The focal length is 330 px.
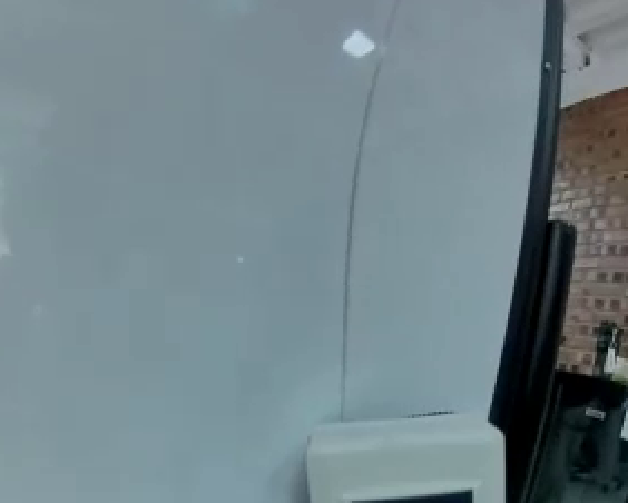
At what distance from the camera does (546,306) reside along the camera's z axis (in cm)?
13.3

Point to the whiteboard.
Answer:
(103, 237)

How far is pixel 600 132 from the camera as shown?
1400mm

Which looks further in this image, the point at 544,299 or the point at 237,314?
the point at 544,299

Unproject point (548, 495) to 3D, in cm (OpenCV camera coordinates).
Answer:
(73.1, 76.8, 70.5)

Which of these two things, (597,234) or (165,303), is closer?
(165,303)

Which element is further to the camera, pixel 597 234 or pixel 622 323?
pixel 597 234

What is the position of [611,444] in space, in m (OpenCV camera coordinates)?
(0.826, 0.512, 0.592)

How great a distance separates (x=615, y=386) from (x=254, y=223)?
107.9 centimetres

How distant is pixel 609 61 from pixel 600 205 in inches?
38.28

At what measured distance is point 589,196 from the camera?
4.504 feet

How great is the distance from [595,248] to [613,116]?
762 mm

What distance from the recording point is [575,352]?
1.181 metres

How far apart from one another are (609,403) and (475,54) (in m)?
1.038

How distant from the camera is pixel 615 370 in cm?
81.1

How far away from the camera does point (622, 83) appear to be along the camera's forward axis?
132.6 cm

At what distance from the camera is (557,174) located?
5.294 feet

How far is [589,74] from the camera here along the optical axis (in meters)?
1.568
